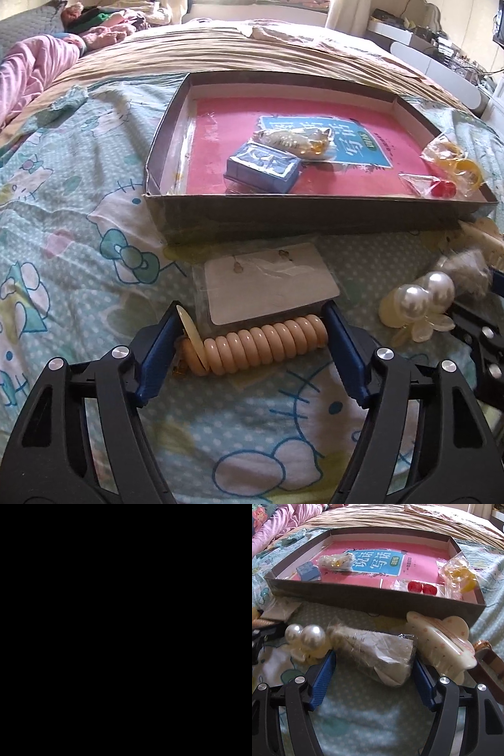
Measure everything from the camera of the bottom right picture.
the grey-white packet at 379,657 breadth (cm): 3.4
the pearl hair clip at 306,638 depth (cm): 10.4
the pink booklet at 373,564 or the small blue box at 308,572 in front: small blue box
